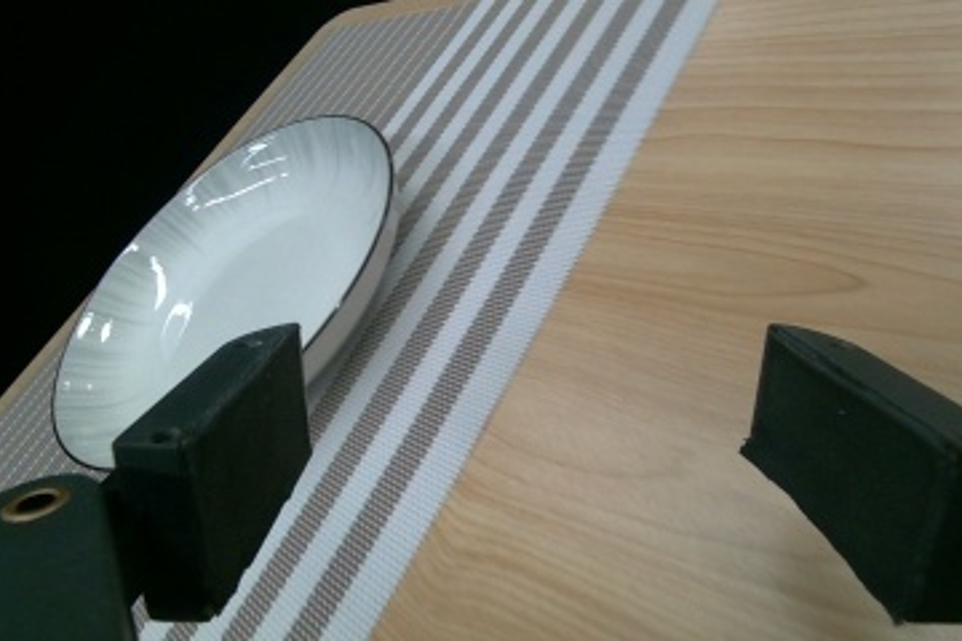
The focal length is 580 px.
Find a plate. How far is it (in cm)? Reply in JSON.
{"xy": [260, 252], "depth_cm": 29.2}
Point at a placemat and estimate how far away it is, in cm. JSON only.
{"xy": [509, 92], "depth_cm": 27.4}
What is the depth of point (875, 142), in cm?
17.1
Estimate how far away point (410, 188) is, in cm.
26.7
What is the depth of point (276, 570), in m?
0.18
